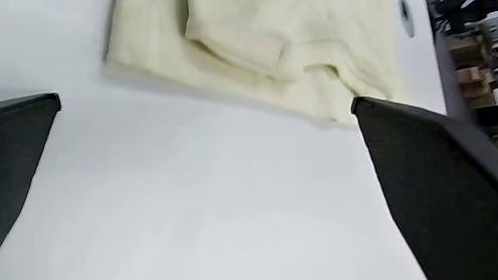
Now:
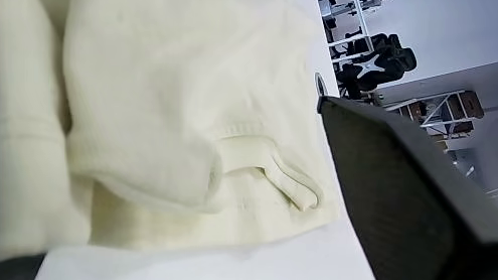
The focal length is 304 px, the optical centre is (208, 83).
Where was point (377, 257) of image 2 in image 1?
on the gripper
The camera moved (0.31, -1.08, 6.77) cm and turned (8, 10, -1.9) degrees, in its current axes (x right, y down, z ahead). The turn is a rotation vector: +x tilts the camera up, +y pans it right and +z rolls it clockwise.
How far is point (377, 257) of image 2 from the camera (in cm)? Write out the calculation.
In image 1: it moves with the camera, so can't triangulate
Depth by eye ≈ 6.6 cm
